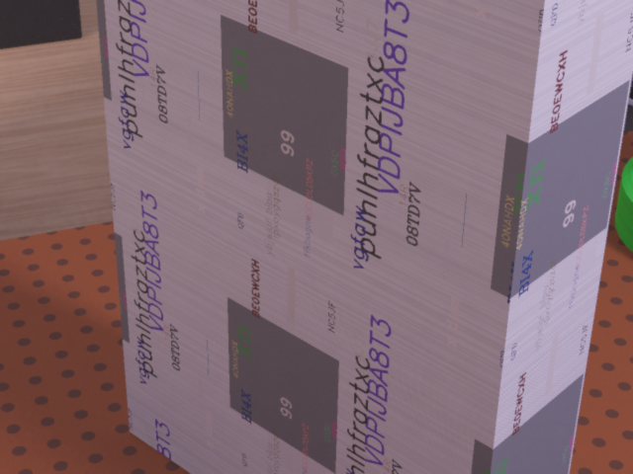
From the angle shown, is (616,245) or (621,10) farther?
(616,245)

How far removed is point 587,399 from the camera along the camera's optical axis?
0.648m

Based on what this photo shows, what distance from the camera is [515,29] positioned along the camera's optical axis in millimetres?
382

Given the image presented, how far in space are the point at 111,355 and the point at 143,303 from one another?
10.7 centimetres

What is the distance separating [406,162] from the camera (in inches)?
17.03

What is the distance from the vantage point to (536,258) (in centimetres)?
42.9

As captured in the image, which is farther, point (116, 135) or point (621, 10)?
point (116, 135)

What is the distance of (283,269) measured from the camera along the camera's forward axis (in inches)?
19.59

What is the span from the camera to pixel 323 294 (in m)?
0.488

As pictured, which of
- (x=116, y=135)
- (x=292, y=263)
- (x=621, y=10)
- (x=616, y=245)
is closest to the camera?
(x=621, y=10)

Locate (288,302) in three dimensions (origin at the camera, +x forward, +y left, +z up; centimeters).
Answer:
(50.4, 1.0, -2.4)

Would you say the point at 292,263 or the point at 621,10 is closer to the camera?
the point at 621,10

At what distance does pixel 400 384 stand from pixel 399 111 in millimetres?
104

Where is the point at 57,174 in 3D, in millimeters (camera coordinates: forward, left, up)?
(2191, 405, 98)

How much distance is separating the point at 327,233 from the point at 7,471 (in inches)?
8.44

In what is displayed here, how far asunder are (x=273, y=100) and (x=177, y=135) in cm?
5.8

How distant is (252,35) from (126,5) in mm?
63

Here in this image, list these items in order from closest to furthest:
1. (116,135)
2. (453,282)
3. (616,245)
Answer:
(453,282) → (116,135) → (616,245)

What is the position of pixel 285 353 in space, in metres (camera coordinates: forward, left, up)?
(0.518, 0.012, -0.043)

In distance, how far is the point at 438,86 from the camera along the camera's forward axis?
410 millimetres

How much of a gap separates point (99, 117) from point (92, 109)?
0.102 feet

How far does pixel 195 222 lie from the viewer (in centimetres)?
52.3

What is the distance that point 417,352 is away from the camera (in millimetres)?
466
